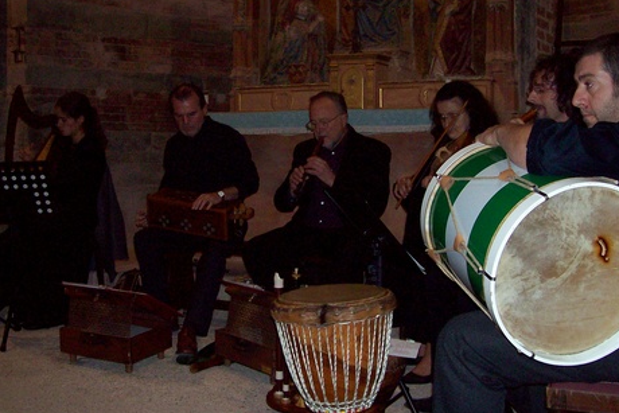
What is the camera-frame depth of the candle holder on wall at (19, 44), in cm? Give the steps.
Edges: (17, 25), (19, 64)
Actual span parallel to the image plane ≈ 38.2 cm
Apparent span = √((19 - 17)² + (64 - 25)²) = 39 px
Focal length ≈ 780 px
Distance from the camera = focal length · actual span / apparent span = 780 · 38.2 / 39 = 764.0 cm
